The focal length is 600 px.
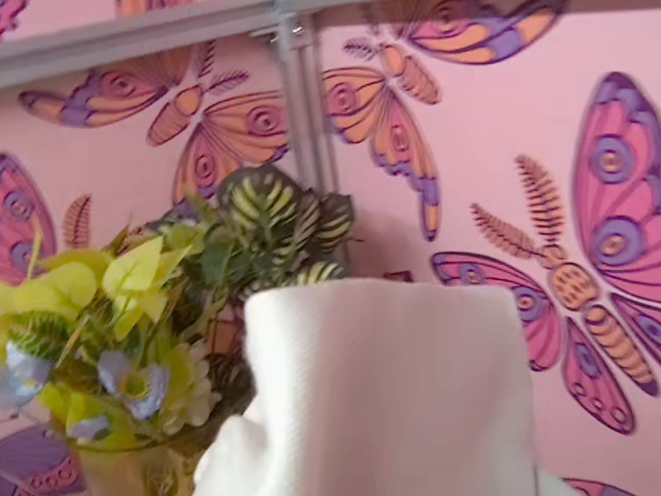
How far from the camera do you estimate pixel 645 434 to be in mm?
370

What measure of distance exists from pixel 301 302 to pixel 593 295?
1.069ft

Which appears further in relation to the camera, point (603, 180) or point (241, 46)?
point (241, 46)

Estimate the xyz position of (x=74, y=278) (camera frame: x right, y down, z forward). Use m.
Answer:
(-0.163, 0.019, 0.374)

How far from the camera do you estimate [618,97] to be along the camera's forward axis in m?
0.335

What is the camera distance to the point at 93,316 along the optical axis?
0.365m

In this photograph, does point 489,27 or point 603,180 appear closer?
point 603,180

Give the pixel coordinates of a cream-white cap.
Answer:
(386, 437)

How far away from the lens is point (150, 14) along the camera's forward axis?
51.4 centimetres

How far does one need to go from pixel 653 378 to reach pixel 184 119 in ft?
1.420

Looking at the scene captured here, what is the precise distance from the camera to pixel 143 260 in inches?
14.40

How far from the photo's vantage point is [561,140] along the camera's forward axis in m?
0.373

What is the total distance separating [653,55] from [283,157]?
38.1 centimetres

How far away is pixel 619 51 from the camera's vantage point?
328mm

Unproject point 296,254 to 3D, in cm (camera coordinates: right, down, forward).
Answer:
(-2.7, 0.6, 46.0)

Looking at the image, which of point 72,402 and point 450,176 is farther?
point 450,176

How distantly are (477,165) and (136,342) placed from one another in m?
0.263

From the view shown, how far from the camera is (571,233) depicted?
1.259 ft
